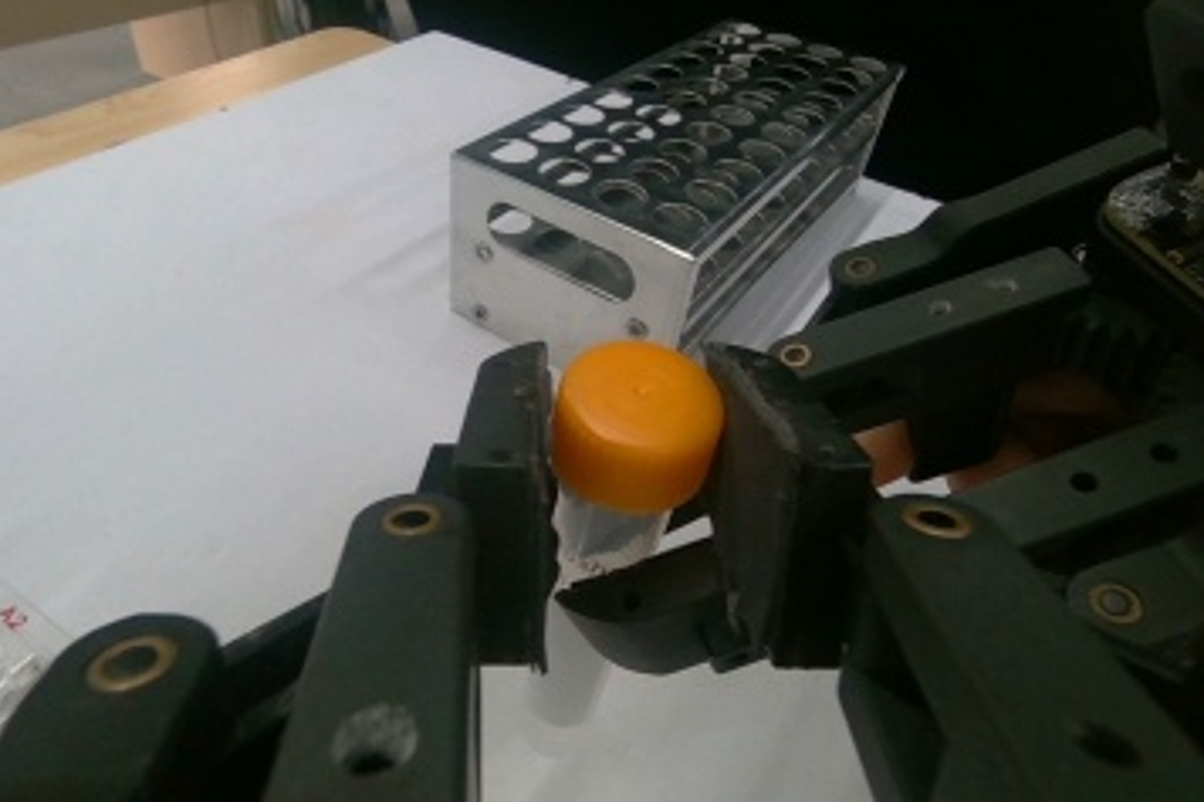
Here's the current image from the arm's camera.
The orange cap at pixel (637,421) sits 9.3cm from the camera.
Side to side, the width of the orange cap at pixel (637,421) is about 2.1cm.
The perforated metal rack at pixel (637,197) has a depth from the camera of 26.0cm.
The distance separating the perforated metal rack at pixel (637,197) and the orange cap at pixel (637,421) is roughly 18.3cm.
